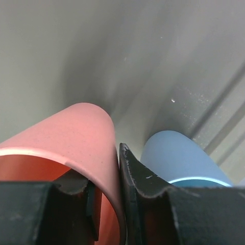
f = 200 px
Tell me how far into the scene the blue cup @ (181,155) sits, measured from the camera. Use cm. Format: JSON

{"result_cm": 15.6}

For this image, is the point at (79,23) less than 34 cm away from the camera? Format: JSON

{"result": true}

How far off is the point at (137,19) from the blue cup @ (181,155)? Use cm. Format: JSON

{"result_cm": 13.2}

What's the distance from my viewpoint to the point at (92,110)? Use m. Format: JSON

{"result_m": 0.185}

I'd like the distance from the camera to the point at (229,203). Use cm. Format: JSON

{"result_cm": 3.2}

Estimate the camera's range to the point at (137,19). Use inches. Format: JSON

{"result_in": 7.5}

